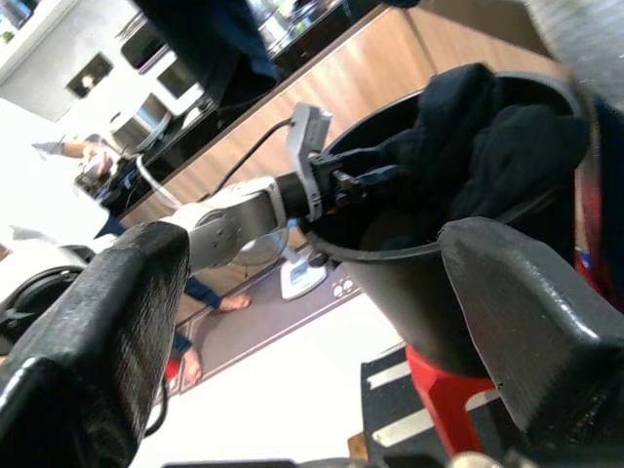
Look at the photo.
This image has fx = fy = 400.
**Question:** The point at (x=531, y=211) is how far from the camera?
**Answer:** 27.0 cm.

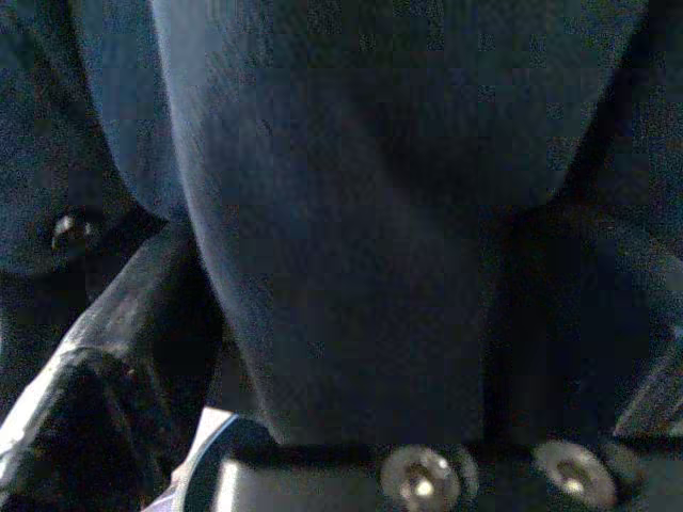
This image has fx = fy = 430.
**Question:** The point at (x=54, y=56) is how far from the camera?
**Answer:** 6.6 cm.

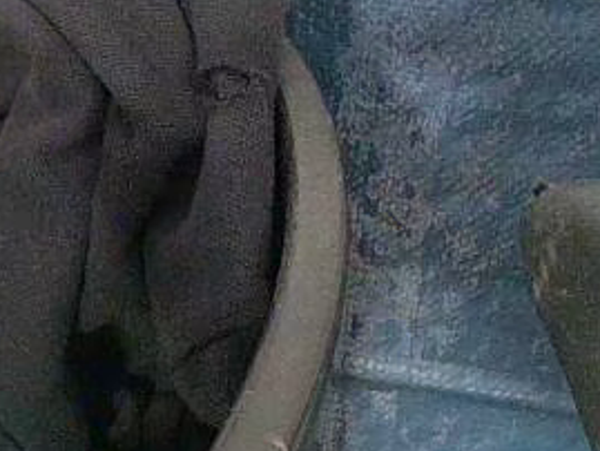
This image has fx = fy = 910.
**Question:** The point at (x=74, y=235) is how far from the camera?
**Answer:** 16.7 cm.

